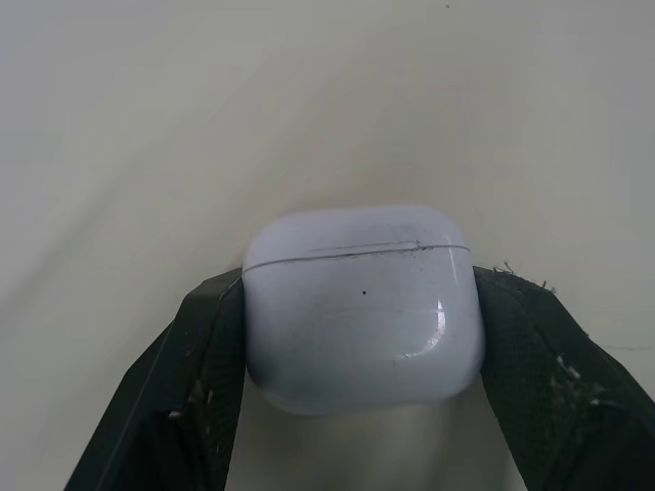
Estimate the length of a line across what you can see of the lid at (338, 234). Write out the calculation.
Actual size ≈ 4.3 cm
Edges: (251, 243), (454, 223)
Apparent size = √((454 − 251)² + (243 − 223)²) = 204 px
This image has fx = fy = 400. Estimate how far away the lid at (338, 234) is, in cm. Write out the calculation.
Depth = focal length × actual size / apparent size = 400 × 4.3 / 204 = 8.4 cm
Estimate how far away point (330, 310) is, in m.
0.078
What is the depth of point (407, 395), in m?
0.077
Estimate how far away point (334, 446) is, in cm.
9.0
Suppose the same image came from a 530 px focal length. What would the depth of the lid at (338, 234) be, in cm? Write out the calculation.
Depth = focal length × actual size / apparent size = 530 × 4.3 / 204 = 11.2 cm
